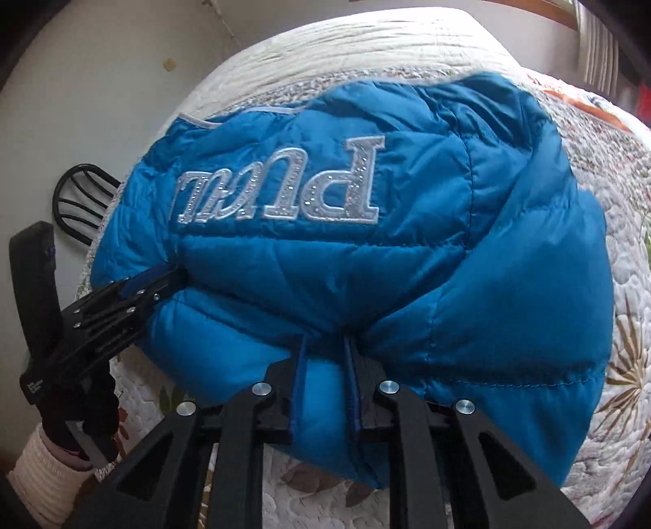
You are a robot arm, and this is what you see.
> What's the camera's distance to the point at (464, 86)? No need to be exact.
roughly 12 centimeters
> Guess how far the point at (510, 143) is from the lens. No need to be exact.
roughly 10 centimeters
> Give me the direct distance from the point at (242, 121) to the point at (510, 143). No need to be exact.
roughly 23 centimeters
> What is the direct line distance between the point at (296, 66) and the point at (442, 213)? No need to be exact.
roughly 46 centimeters
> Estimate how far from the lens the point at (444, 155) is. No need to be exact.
roughly 11 centimeters
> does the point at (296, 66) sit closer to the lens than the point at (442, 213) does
no
